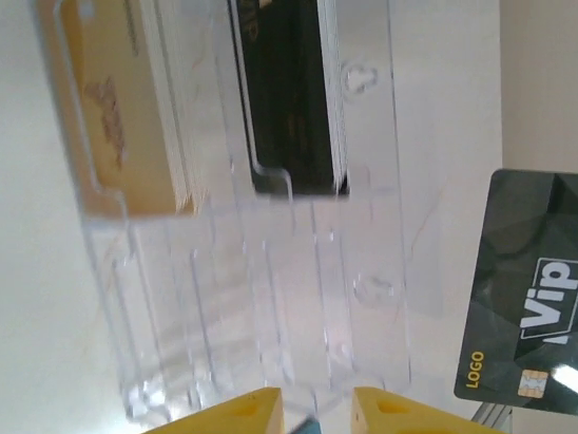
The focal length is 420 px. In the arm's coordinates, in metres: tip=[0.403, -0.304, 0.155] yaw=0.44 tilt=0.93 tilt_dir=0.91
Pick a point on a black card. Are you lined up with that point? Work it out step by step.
Black card: at (290, 95)
Going straight down, the gripper lands at: (79, 319)
Error right in the image ≈ 0.052 m
Error up in the image ≈ 0.090 m
Image right, in the arm's axes = (cos(yaw), sin(yaw)) = (cos(0.44), sin(0.44)) = (0.905, 0.426)
Image up, in the arm's axes = (-sin(yaw), cos(yaw)) = (-0.426, 0.905)
Move = error right × image right + error up × image up = 0.052 × (0.905, 0.426) + 0.090 × (-0.426, 0.905) = (0.009, 0.104) m
Goal = tip + move = (0.403, -0.304) + (0.009, 0.104) = (0.412, -0.200) m
Distance to move = √(0.009² + 0.104²) = 0.104 m
Lined up (within 0.02 m)? 0.104 ≥ 0.02, so no
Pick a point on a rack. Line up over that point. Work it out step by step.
Rack: at (280, 265)
Going straight down, the gripper lands at: (79, 319)
Error right in the image ≈ 0.124 m
Error up in the image ≈ 0.012 m
Image right, in the arm's axes = (cos(yaw), sin(yaw)) = (cos(0.44), sin(0.44)) = (0.905, 0.426)
Image up, in the arm's axes = (-sin(yaw), cos(yaw)) = (-0.426, 0.905)
Move = error right × image right + error up × image up = 0.124 × (0.905, 0.426) + 0.012 × (-0.426, 0.905) = (0.107, 0.064) m
Goal = tip + move = (0.403, -0.304) + (0.107, 0.064) = (0.510, -0.240) m
Distance to move = √(0.107² + 0.064²) = 0.125 m
Lined up before the move (within 0.02 m)? 0.125 ≥ 0.02, so no
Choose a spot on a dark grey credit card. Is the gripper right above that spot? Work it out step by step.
Dark grey credit card: at (558, 297)
Going straight down, the gripper lands at: (79, 319)
Error right in the image ≈ 0.096 m
Error up in the image ≈ 0.013 m
Image right, in the arm's axes = (cos(yaw), sin(yaw)) = (cos(0.44), sin(0.44)) = (0.905, 0.426)
Image up, in the arm's axes = (-sin(yaw), cos(yaw)) = (-0.426, 0.905)
Move = error right × image right + error up × image up = 0.096 × (0.905, 0.426) + 0.013 × (-0.426, 0.905) = (0.081, 0.053) m
Goal = tip + move = (0.403, -0.304) + (0.081, 0.053) = (0.484, -0.251) m
Distance to move = √(0.081² + 0.053²) = 0.097 m
Lined up (within 0.02 m)? 0.097 ≥ 0.02, so no
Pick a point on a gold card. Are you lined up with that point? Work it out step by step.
Gold card: at (115, 117)
Going straight down, the gripper lands at: (79, 319)
Error right in the image ≈ 0.006 m
Error up in the image ≈ 0.083 m
Image right, in the arm's axes = (cos(yaw), sin(yaw)) = (cos(0.44), sin(0.44)) = (0.905, 0.426)
Image up, in the arm's axes = (-sin(yaw), cos(yaw)) = (-0.426, 0.905)
Move = error right × image right + error up × image up = 0.006 × (0.905, 0.426) + 0.083 × (-0.426, 0.905) = (-0.030, 0.078) m
Goal = tip + move = (0.403, -0.304) + (-0.030, 0.078) = (0.373, -0.226) m
Distance to move = √((-0.030)² + 0.078²) = 0.084 m
Lined up (within 0.02 m)? 0.084 ≥ 0.02, so no
